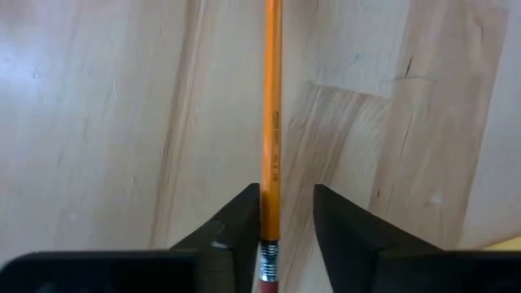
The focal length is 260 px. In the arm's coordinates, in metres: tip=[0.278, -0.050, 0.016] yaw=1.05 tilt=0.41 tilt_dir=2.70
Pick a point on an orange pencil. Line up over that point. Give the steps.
Orange pencil: at (270, 185)
Spot straight below the gripper: (284, 189)
Offset right in the image ≈ -0.007 m
Offset up in the image ≈ 0.004 m
Image right, in the arm's axes = (cos(yaw), sin(yaw)) = (cos(1.05), sin(1.05)) = (0.498, 0.867)
Image up, in the arm's axes = (-sin(yaw), cos(yaw)) = (-0.867, 0.498)
Move = offset right × image right + offset up × image up = -0.007 × (0.498, 0.867) + 0.004 × (-0.867, 0.498) = (-0.007, -0.004) m
Goal = tip + move = (0.278, -0.050) + (-0.007, -0.004) = (0.271, -0.054) m
Distance to move = √((-0.007)² + (-0.004)²) = 0.008 m
Lined up to begin with (within 0.02 m)? 0.008 < 0.02, so yes
